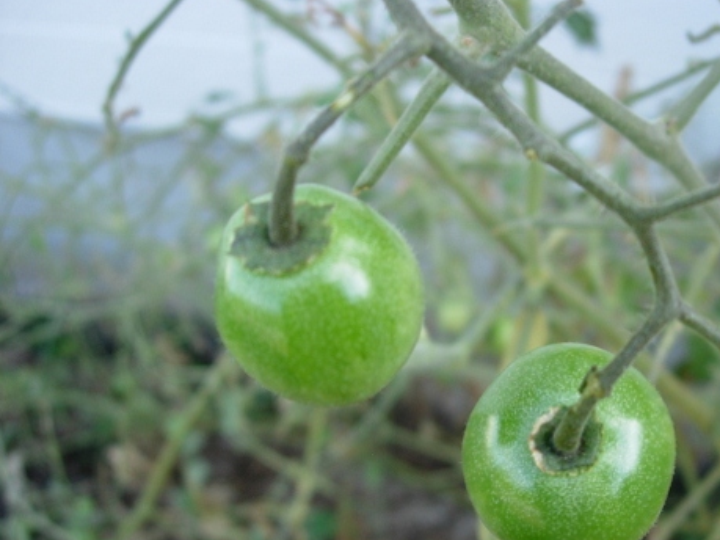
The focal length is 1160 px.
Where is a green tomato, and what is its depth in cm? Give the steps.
Location: (581, 488)
Opposite edges: (490, 386), (645, 532)
Apparent size = sqrt((645 - 490)^2 + (532 - 386)^2) = 213 px
Physical size ≈ 3.3 cm
Depth = focal length * physical size / apparent size = 1160 * 3.3 / 213 = 18.0 cm
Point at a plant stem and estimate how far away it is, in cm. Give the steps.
Location: (320, 126)
Opposite edges: (269, 237), (407, 33)
Apparent size = sqrt((407 - 269)^2 + (237 - 33)^2) = 246 px
Physical size ≈ 3.2 cm
Depth = focal length * physical size / apparent size = 1160 * 3.2 / 246 = 15.1 cm
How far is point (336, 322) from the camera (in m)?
0.174
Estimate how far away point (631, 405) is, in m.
0.182
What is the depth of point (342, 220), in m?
0.175
